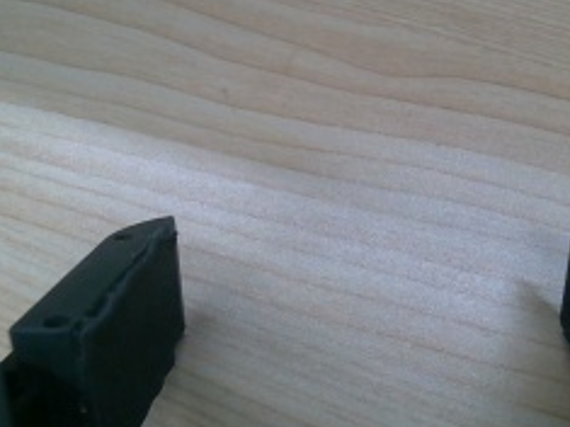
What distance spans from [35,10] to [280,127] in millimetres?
83

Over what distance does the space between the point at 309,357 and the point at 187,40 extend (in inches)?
3.62

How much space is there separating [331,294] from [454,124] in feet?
0.17

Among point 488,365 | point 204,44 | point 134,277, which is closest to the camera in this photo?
point 134,277

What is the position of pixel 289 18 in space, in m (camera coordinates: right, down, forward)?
(0.002, -0.055, 0.147)

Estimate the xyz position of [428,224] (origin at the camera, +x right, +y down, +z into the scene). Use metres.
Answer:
(0.032, 0.002, 0.114)

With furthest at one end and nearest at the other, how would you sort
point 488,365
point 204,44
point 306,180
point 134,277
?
point 204,44, point 306,180, point 488,365, point 134,277

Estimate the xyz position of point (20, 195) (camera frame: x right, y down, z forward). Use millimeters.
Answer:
(-60, -4, 125)

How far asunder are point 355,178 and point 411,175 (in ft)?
0.04

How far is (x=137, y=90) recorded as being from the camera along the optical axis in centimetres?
13.8

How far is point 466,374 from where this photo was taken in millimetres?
98

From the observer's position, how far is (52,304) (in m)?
0.07

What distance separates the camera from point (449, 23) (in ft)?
0.47

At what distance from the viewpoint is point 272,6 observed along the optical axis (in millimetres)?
150

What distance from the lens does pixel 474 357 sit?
0.10 metres

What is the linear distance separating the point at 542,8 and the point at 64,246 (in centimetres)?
13.9

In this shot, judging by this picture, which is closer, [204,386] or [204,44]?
[204,386]

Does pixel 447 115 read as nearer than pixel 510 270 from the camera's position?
No

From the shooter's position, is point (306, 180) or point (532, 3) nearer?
point (306, 180)

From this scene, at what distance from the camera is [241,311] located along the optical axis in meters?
0.11

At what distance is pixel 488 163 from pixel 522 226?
0.69 inches

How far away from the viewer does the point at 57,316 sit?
63mm

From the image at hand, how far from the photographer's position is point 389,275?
0.357 ft
